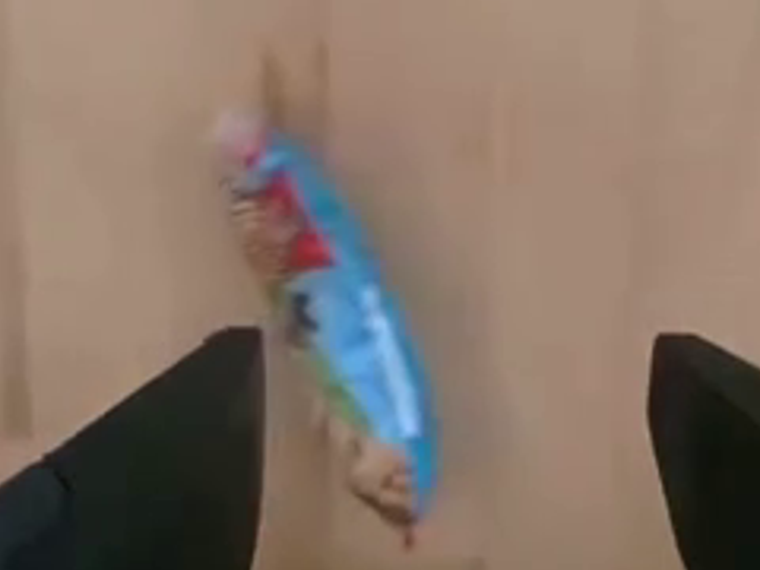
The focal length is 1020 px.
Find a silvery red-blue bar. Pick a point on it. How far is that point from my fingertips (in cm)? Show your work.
Where the fingertips would meet: at (478, 367), depth ≈ 10.9 cm
Silvery red-blue bar: at (330, 321), depth ≈ 30.8 cm
Forward = object depth − fingertip depth = 30.8 − 10.9 = 19.9 cm
Right of the fingertips ≈ -2.5 cm
Down from the fingertips ≈ 2.0 cm
Total distance = √(forward² + right² + down²) = √(19.9² + (-2.5)² + 2.0²) = 20.2 cm
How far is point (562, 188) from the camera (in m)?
0.315
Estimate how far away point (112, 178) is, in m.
0.333
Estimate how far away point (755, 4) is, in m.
0.299
